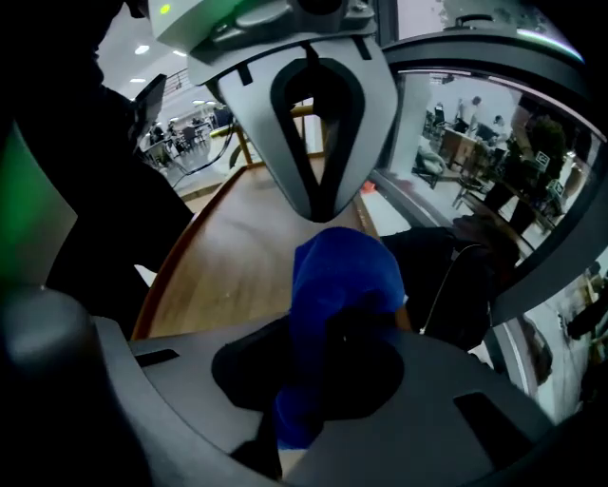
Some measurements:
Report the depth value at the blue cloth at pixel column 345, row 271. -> The blue cloth at pixel column 345, row 271 sits about 8.2 centimeters away.
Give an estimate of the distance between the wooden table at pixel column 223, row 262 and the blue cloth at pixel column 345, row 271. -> 16.0 centimeters or so.
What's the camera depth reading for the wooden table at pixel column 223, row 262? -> It's roughly 17.0 centimeters from the lens.
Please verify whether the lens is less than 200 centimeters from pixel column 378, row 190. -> Yes.
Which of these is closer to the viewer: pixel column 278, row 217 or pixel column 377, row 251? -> It looks like pixel column 377, row 251 is nearer.
